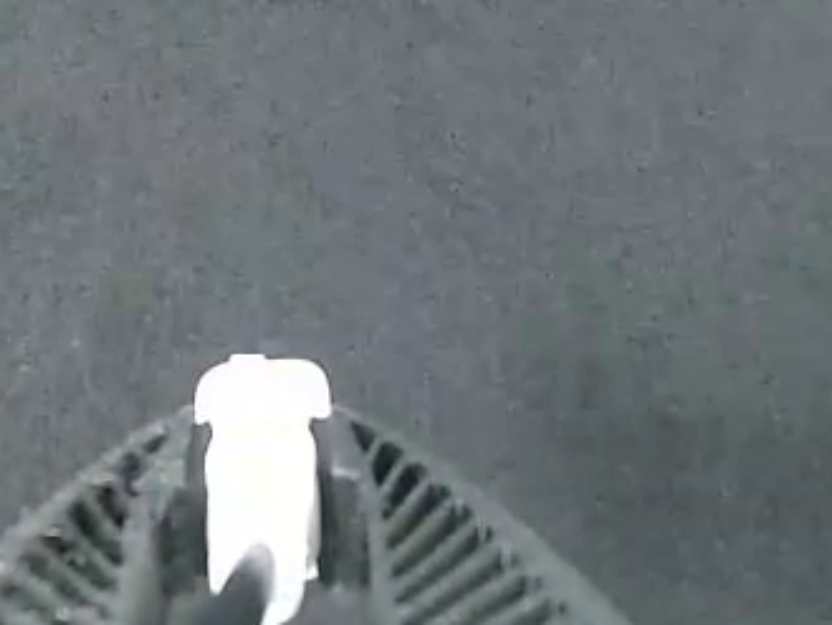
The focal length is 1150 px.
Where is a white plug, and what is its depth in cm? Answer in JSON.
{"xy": [264, 431], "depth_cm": 12.2}
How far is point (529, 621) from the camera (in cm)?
9.6
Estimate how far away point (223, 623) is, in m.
0.100
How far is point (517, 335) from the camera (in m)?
0.221
